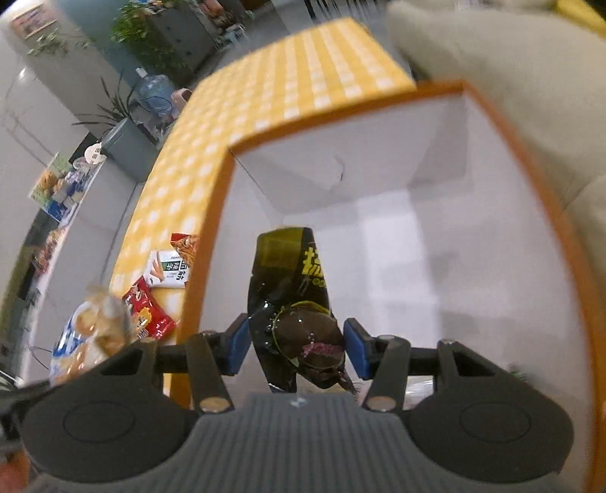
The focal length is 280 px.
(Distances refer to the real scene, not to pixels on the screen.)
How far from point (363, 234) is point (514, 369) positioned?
18.1cm

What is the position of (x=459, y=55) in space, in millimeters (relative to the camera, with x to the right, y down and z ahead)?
(350, -441, 433)

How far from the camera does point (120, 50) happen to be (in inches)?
68.59

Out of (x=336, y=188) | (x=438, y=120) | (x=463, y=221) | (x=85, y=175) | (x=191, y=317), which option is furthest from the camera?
(x=85, y=175)

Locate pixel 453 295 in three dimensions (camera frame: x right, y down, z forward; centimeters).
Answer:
(12.3, 3.1, 20.3)

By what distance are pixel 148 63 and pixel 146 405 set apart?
126.70 inches

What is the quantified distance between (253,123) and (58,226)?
1555 mm

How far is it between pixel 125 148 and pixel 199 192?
1.421 metres

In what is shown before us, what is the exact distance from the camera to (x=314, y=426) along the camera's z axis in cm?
5.0

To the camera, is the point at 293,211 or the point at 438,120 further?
the point at 293,211

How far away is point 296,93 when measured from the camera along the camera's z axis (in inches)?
18.49

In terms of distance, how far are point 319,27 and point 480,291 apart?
0.907 m

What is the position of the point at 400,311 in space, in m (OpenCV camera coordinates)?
(0.081, 0.045, 0.216)

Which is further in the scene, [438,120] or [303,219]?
[303,219]

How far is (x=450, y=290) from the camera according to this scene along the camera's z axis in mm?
206

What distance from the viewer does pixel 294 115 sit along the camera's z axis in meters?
0.425

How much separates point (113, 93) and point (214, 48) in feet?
6.378

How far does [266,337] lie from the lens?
0.391 feet

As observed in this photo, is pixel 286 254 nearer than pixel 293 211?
Yes

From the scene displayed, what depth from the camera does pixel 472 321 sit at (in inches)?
7.34

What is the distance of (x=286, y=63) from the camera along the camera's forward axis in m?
0.585

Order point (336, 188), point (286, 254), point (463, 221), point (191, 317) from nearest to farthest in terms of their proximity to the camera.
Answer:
point (286, 254) < point (191, 317) < point (463, 221) < point (336, 188)

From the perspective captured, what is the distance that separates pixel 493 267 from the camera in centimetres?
19.6
